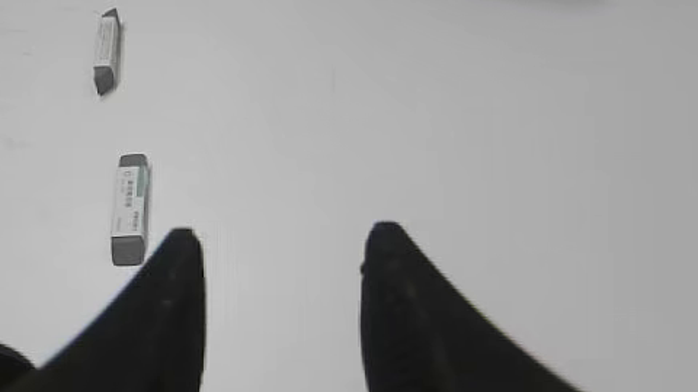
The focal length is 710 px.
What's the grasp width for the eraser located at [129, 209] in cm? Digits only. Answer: 1.8
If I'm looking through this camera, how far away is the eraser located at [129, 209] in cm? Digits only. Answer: 36.1
